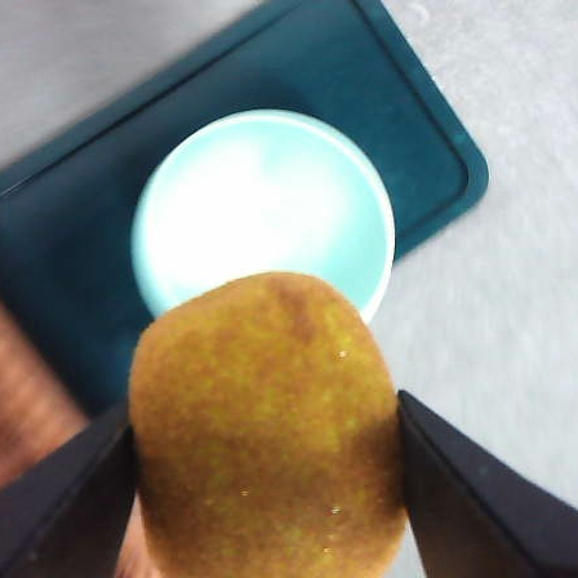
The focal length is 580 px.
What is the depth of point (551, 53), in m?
0.347
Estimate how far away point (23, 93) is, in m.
0.316
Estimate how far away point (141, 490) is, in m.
0.108
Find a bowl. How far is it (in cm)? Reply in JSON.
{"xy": [262, 213], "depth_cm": 31.7}
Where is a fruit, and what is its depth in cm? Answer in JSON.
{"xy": [267, 431], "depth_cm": 10.1}
